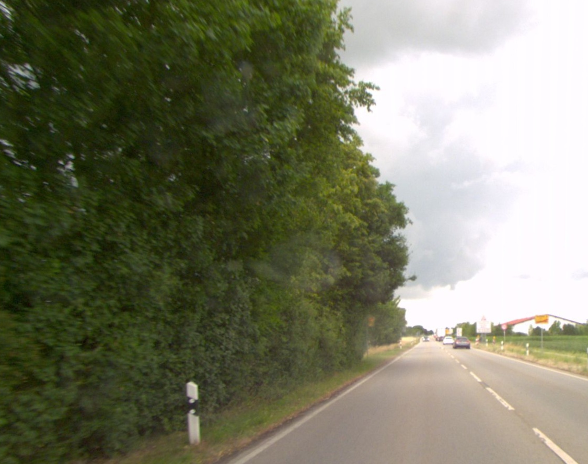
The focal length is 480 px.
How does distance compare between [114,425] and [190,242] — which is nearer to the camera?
[114,425]

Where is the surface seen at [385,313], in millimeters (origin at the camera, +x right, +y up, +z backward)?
(7469, -6495, -38685)

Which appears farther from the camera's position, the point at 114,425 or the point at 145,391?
the point at 145,391

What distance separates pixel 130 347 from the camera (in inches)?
271

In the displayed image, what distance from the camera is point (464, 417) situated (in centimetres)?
848

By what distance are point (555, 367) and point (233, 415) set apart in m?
16.3

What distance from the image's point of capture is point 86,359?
263 inches

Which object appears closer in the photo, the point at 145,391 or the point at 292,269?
the point at 145,391

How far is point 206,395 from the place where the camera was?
9.01 meters

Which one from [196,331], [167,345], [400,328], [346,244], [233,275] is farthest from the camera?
[400,328]

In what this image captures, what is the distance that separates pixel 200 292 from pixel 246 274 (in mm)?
2125

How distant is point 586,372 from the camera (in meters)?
15.1

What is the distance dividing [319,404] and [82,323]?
6899 mm

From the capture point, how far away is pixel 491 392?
467 inches

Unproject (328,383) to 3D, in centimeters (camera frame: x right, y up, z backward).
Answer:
(115, -519, -1628)

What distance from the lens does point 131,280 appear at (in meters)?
6.63

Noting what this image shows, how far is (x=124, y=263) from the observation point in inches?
265

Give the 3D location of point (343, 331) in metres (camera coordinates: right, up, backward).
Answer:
(1.75, -3.47, -16.86)

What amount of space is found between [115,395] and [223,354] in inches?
129

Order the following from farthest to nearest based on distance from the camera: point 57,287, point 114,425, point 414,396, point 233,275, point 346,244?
point 346,244 > point 414,396 > point 233,275 > point 114,425 > point 57,287

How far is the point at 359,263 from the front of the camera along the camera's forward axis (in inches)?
733

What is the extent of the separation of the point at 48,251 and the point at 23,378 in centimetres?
129

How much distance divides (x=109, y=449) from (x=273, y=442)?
2.42 meters
